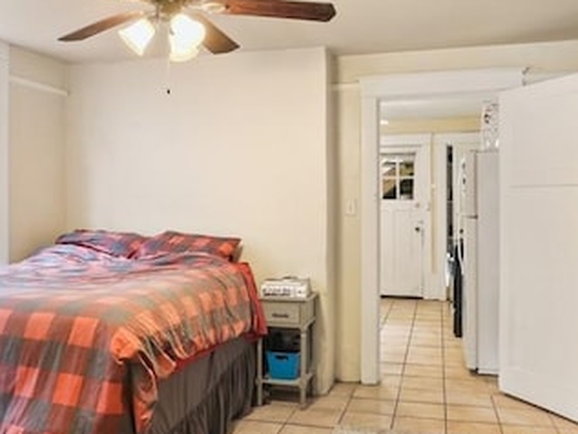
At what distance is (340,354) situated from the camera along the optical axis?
4.18 m

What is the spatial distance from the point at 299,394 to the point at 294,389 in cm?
17

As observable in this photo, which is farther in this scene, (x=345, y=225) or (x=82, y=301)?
(x=345, y=225)

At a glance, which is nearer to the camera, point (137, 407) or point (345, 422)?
point (137, 407)

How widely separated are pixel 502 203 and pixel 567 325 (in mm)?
875

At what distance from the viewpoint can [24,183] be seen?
405 centimetres

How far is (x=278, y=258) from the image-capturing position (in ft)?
13.2

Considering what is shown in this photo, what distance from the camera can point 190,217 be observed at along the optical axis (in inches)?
165

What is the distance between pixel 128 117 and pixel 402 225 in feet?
14.2

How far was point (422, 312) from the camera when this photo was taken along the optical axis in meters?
6.75

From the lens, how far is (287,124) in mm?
3992

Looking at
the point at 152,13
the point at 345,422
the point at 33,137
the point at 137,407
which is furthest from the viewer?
the point at 33,137

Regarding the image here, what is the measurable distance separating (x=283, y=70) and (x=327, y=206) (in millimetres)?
980

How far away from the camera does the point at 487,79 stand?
394 centimetres

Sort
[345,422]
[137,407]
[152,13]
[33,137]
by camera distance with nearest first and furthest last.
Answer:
1. [137,407]
2. [152,13]
3. [345,422]
4. [33,137]

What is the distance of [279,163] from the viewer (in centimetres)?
401

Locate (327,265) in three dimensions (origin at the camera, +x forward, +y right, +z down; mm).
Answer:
(3953, 254, 322)

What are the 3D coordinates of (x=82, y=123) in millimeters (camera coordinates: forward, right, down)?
(4413, -1568, -715)

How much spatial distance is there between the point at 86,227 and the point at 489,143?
309 centimetres

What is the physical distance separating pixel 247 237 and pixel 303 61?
4.15ft

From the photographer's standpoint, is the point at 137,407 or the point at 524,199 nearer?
the point at 137,407

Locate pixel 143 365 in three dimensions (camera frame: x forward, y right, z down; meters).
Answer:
(2.14, -0.53, 0.54)

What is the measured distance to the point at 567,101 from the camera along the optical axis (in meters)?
3.47
